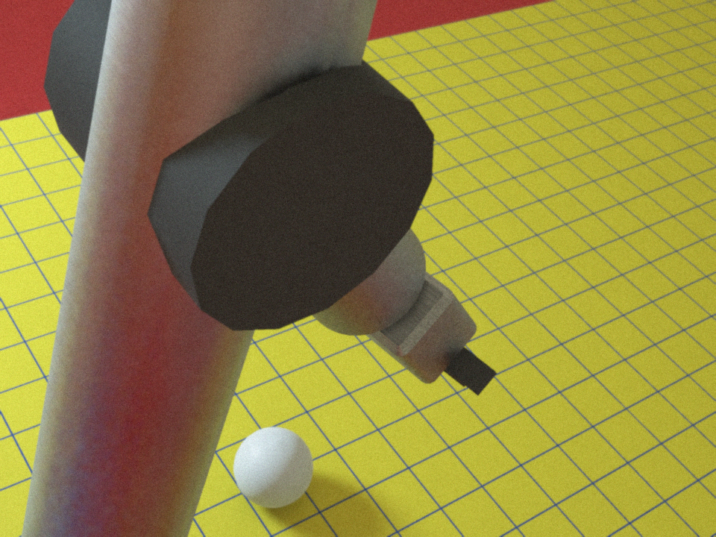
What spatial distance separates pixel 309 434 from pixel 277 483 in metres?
0.12

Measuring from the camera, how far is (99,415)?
405 millimetres

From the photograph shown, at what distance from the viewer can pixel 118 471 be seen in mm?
423

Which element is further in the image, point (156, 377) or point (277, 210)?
point (156, 377)

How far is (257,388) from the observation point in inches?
39.83

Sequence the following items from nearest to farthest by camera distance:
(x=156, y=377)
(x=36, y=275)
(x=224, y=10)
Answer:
(x=224, y=10) → (x=156, y=377) → (x=36, y=275)

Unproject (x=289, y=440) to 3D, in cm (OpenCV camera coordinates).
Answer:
(-6.1, 15.3, 88.4)

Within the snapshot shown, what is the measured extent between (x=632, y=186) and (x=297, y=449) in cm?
71.8

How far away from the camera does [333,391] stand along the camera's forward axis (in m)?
1.02

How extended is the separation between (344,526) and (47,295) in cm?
40.8

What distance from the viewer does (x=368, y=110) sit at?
33.4cm

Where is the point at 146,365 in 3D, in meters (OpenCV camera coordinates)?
(-0.083, 0.038, 0.387)

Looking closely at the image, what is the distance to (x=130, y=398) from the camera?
39.8cm

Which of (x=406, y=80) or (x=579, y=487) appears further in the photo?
(x=406, y=80)

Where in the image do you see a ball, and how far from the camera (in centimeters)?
[273,467], 86.6 centimeters

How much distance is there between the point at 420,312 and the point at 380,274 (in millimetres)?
47

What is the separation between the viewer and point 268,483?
0.87 metres

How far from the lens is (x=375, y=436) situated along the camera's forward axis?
991 mm
